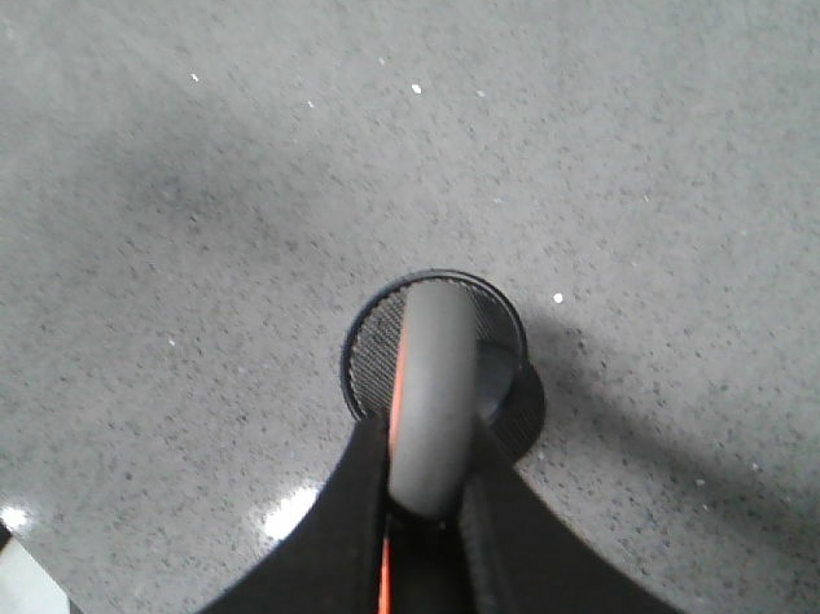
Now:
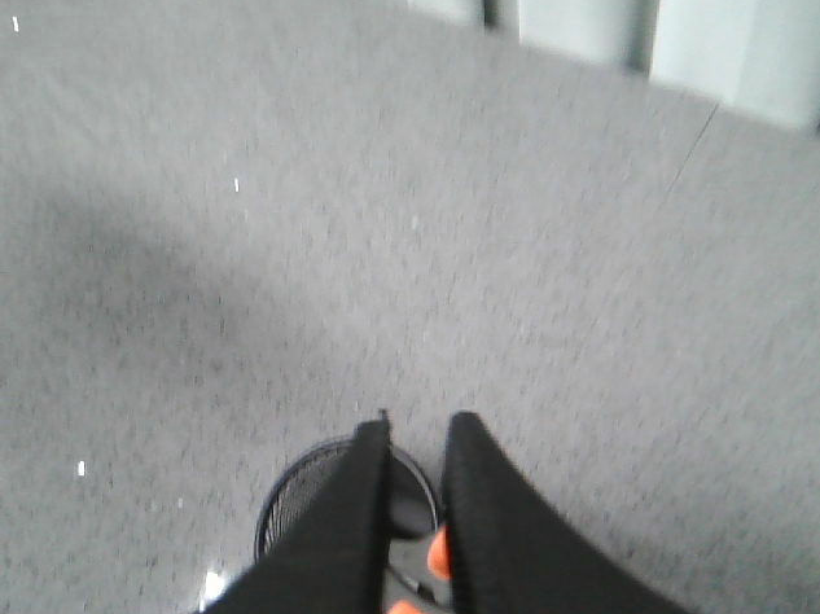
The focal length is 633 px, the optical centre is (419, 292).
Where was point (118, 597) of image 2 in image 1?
[211, 453]
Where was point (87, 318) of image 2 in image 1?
[168, 211]
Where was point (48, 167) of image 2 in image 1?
[123, 82]
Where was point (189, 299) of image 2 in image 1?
[262, 187]
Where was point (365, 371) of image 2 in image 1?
[438, 237]
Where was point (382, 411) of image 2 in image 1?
[454, 271]
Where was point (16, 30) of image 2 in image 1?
out of view
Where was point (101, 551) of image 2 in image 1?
[193, 414]
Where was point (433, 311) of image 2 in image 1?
[504, 175]
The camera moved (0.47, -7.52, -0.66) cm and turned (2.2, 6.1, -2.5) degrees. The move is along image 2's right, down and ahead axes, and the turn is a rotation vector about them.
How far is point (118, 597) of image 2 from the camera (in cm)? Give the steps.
Match in image 1: (211, 453)
Lens distortion: small
Corrected for the turn = (211, 453) rotated by (-2.2, -6.1, 2.5) degrees = (123, 475)
Shift in y = 475 − 597 = -122 px
Pixels from centre = 475 − 292 = 183 px
Depth = (focal length × move down − pixels from centre × move ahead) ÷ shift = (633 × (-7.52) − 183 × (-0.66)) ÷ (-122) = (-4760.16 − (-120.78)) ÷ (-122) = -4639.38 ÷ (-122) = 38.0 cm
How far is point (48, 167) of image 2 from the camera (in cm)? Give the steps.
Match in image 1: (123, 82)
Lens distortion: small
Corrected for the turn = (123, 82) rotated by (-2.2, -6.1, 2.5) degrees = (50, 83)
Shift in y = 83 − 167 = -84 px
Pixels from centre = 83 − 292 = -209 px
Depth = (focal length × move down − pixels from centre × move ahead) ÷ shift = (633 × (-7.52) − (-209) × (-0.66)) ÷ (-84) = (-4760.16 − 137.94) ÷ (-84) = -4898.1 ÷ (-84) = 58.3 cm
